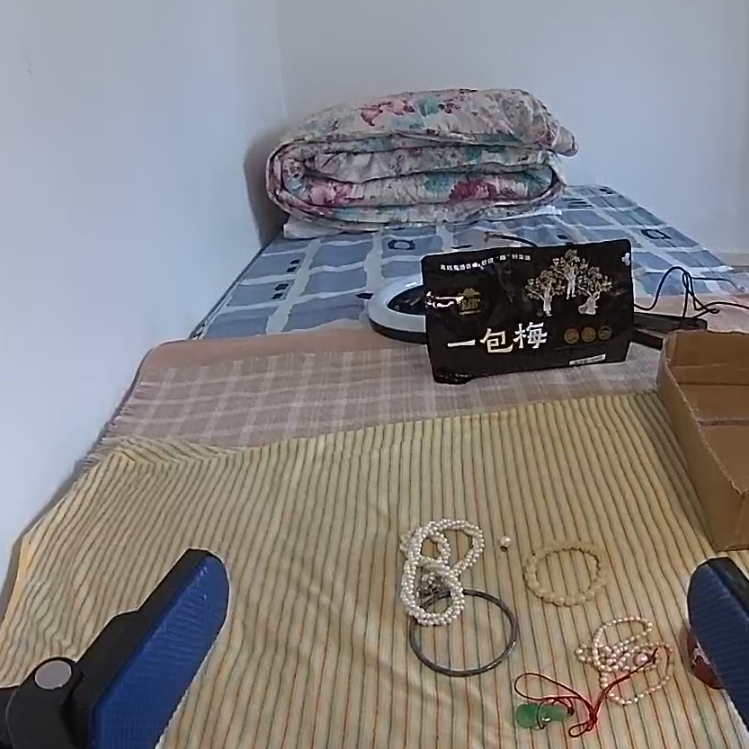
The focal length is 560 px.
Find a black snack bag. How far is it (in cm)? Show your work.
Pixel: (531, 324)
Opposite edges: (521, 246), (534, 369)
Size in the image = sqrt((534 - 521)**2 + (369 - 246)**2) = 124 px
True size ~ 13.8 cm
Depth = focal length * true size / size in the image = 560 * 13.8 / 124 = 62.3 cm
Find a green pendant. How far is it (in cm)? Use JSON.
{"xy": [545, 710], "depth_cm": 28.6}
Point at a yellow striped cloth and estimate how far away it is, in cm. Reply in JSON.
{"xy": [289, 517], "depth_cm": 44.0}
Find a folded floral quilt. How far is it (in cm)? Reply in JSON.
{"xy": [414, 162], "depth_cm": 121.6}
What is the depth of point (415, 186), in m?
1.24
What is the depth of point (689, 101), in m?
1.57
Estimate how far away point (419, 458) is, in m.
0.50
